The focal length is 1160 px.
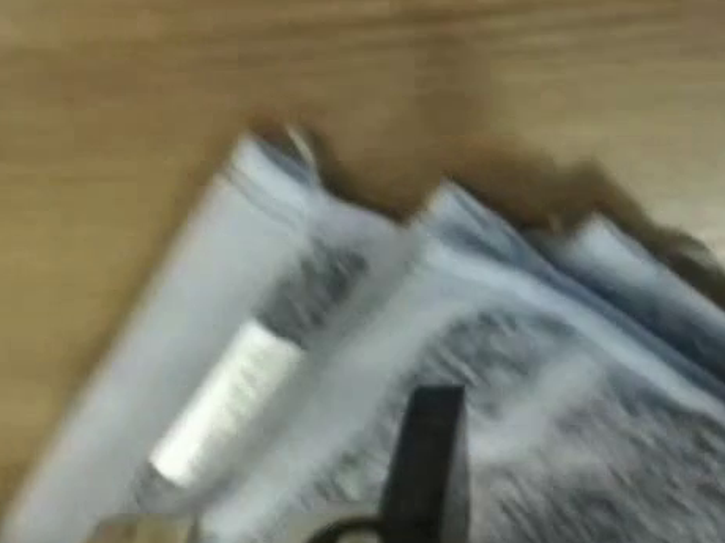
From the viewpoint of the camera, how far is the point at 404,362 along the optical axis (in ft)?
0.561

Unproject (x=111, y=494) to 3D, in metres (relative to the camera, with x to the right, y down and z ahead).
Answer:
(-0.042, 0.039, 0.211)

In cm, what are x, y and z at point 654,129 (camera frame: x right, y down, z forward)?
(4.1, -2.0, 16.0)

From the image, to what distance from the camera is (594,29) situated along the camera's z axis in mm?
152

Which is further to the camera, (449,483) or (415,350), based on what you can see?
(415,350)

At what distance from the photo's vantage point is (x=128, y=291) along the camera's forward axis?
0.191m

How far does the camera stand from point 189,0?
0.523ft

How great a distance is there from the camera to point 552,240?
0.558ft

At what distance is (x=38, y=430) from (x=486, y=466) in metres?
0.079

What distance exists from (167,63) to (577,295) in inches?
2.55

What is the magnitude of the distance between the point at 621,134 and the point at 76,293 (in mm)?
89

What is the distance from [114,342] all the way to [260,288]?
0.031 m

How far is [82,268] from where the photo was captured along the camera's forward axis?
0.620 ft

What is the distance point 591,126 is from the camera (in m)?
0.161

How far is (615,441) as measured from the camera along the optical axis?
0.577 feet

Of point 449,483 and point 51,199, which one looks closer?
point 449,483
